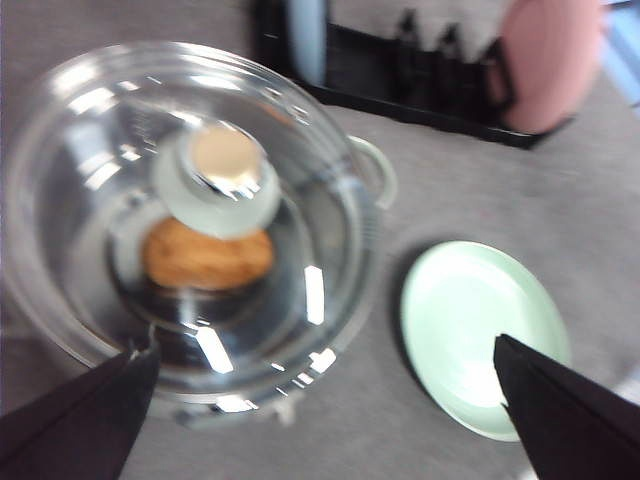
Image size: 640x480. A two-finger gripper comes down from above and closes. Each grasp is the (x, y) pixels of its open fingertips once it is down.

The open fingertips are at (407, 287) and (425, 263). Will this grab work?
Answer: No

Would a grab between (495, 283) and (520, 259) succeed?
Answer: Yes

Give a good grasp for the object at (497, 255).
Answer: [[407, 254], [439, 282]]

